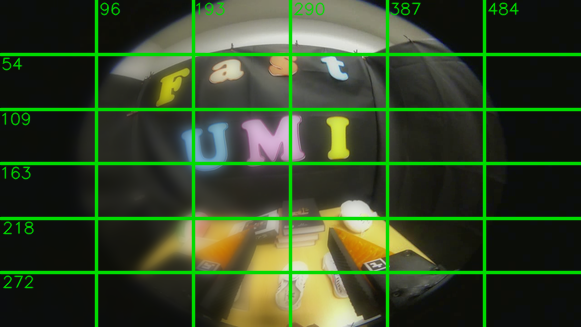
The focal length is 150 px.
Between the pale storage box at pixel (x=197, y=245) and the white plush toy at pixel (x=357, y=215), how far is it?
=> About 64.0 cm.
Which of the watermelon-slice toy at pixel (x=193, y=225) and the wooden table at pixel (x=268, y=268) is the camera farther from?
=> The watermelon-slice toy.
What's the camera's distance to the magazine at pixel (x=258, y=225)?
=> About 58.4 cm.
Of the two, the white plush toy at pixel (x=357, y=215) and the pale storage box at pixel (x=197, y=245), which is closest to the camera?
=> The pale storage box.
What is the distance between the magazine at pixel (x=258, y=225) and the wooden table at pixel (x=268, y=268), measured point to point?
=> About 22.2 cm.
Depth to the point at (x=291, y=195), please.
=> About 93.1 cm.
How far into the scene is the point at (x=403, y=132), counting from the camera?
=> About 77.8 cm.
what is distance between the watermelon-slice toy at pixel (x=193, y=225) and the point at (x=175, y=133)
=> About 68.5 cm.
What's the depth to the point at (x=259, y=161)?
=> About 86.8 cm.
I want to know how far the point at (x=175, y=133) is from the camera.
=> About 73.2 cm.
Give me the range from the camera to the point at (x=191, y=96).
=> About 70.2 cm.
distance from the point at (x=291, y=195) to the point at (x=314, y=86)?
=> About 83.6 cm.
